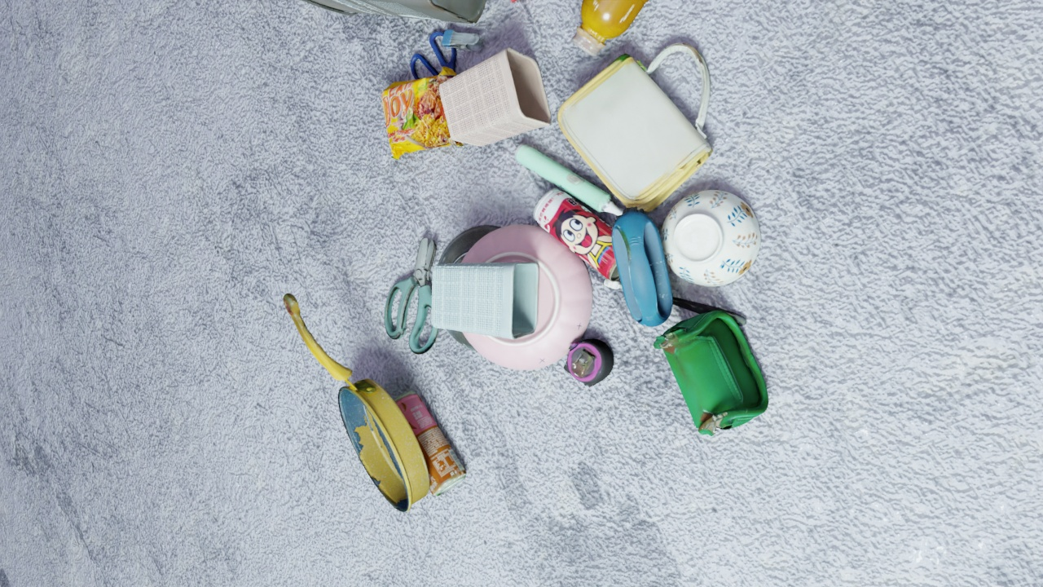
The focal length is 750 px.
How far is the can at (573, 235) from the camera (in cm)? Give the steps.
Edge pixels: (535, 206), (618, 278)
Physical span ≈ 13.6 cm
Span in the image = √((618 - 535)² + (278 - 206)²) = 110 px
Depth = focal length · physical span / span in the image = 750 · 13.6 / 110 = 92.7 cm
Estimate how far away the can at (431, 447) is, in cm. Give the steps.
Edge pixels: (411, 393), (448, 489)
Physical span ≈ 14.9 cm
Span in the image = √((448 - 411)² + (489 - 393)²) = 103 px
Depth = focal length · physical span / span in the image = 750 · 14.9 / 103 = 108.5 cm
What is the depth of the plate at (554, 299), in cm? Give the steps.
Edge pixels: (526, 224), (526, 370)
Physical span ≈ 19.0 cm
Span in the image = 370 - 224 = 146 px
Depth = focal length · physical span / span in the image = 750 · 19.0 / 146 = 97.6 cm
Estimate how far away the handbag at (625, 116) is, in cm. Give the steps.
Edge pixels: (582, 159), (703, 58)
Physical span ≈ 18.6 cm
Span in the image = √((703 - 582)² + (159 - 58)²) = 158 px
Depth = focal length · physical span / span in the image = 750 · 18.6 / 158 = 88.3 cm
